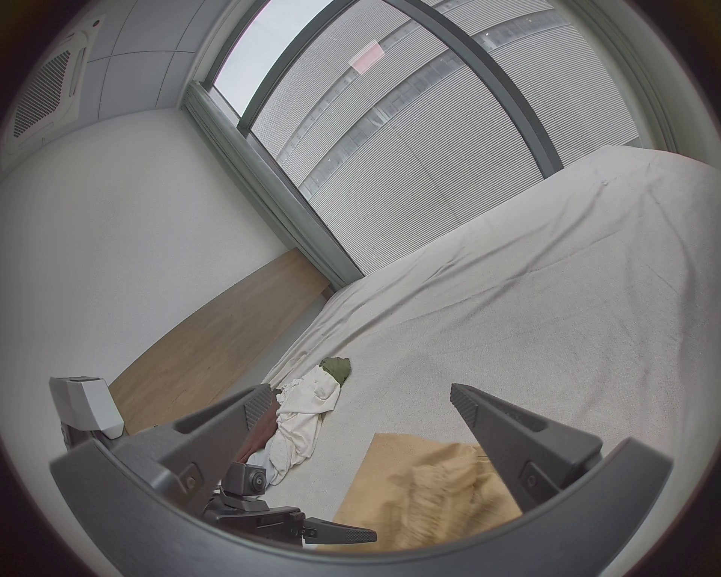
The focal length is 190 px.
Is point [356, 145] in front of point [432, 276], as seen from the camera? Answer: No
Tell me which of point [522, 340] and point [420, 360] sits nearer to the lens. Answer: Point [522, 340]
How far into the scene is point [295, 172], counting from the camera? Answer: 126.7 cm
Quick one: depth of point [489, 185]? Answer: 85.2 cm
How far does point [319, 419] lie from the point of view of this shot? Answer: 38.8 cm
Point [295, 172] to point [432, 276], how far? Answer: 125.3 cm
